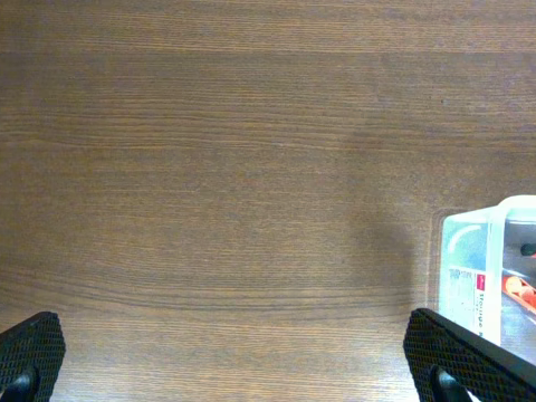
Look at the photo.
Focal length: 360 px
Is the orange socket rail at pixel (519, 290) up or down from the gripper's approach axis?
down
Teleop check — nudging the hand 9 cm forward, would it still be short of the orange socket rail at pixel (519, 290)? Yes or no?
yes
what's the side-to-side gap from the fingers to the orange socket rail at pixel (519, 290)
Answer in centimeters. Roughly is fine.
26 cm to the right
